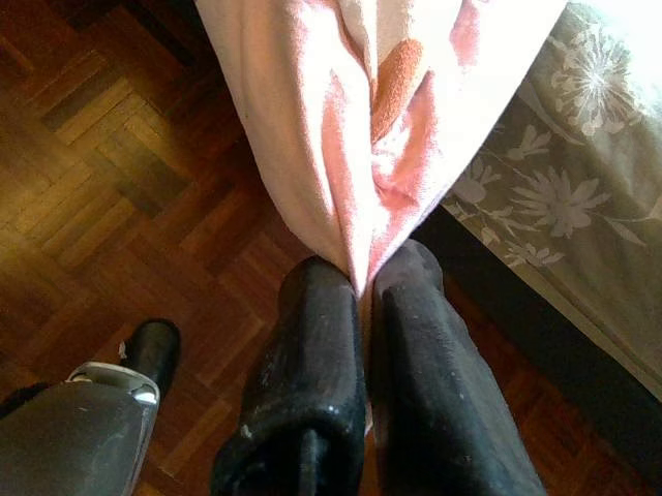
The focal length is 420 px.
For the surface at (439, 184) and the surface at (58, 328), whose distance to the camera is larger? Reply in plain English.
Checking the surface at (439, 184) against the surface at (58, 328), the farther from the camera turns out to be the surface at (58, 328).
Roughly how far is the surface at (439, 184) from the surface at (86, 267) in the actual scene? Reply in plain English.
As the crow flies, the surface at (439, 184) to the surface at (86, 267) is 658 millimetres.
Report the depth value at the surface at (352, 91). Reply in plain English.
The image puts the surface at (352, 91) at a depth of 81 millimetres.
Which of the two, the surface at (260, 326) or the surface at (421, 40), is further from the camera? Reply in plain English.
Of the surface at (260, 326) and the surface at (421, 40), the more distant from the viewpoint is the surface at (260, 326).
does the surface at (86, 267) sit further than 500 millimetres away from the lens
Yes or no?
yes
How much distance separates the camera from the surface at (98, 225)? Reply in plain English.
The distance between the lens and the surface at (98, 225) is 628 millimetres.
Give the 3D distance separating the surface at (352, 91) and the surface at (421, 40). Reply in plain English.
The surface at (352, 91) and the surface at (421, 40) sit about 20 millimetres from each other.
